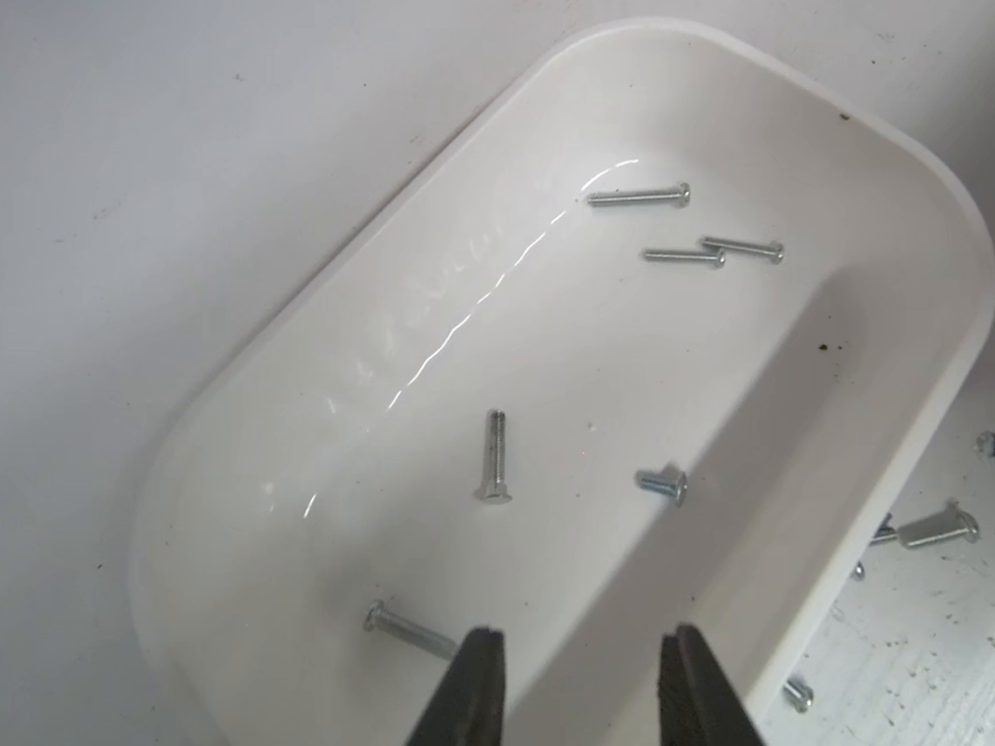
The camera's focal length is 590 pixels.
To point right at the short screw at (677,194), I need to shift 4.1 cm to the right and 1.6 cm up.
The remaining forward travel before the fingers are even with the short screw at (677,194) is 19.1 cm.
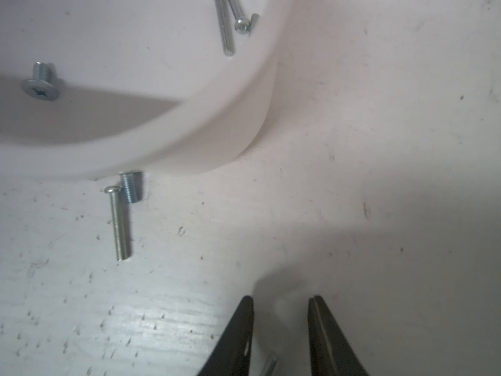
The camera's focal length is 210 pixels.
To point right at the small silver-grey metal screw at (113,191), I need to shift 8.3 cm to the left and 3.9 cm up.
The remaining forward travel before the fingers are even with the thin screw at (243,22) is 8.0 cm.
